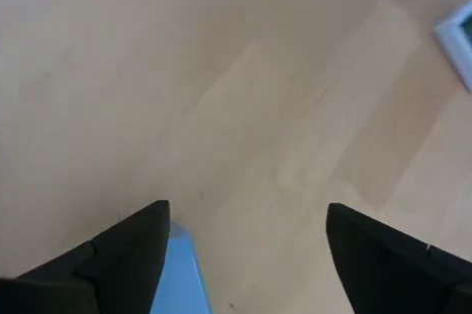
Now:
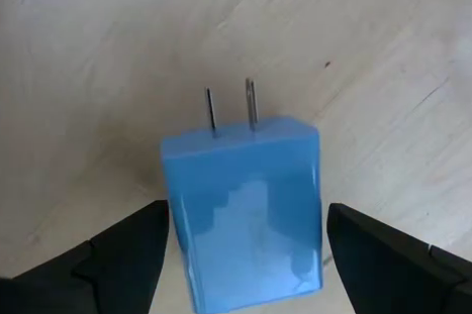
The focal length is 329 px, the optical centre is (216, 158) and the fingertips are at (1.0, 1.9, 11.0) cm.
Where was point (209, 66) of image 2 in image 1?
[132, 196]
